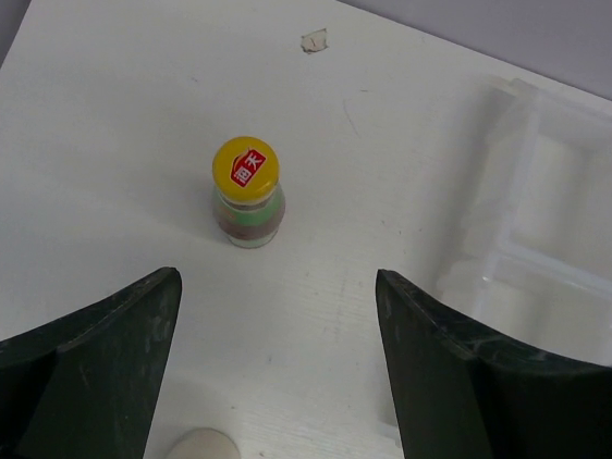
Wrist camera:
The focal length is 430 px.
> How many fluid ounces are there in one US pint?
16 US fluid ounces
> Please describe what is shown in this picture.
Two black gripper fingers are positioned over a white surface holding a small bottle with a yellow cap bearing a red label, with a white divided container to the right.
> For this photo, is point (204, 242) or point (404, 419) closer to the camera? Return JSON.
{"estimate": "point (404, 419)"}
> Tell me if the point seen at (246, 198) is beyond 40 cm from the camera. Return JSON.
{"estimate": false}
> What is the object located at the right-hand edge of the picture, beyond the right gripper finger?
It is a white container with a divider.
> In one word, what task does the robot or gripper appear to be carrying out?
Grasping
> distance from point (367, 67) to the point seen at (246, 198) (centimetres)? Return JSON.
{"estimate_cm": 27.2}
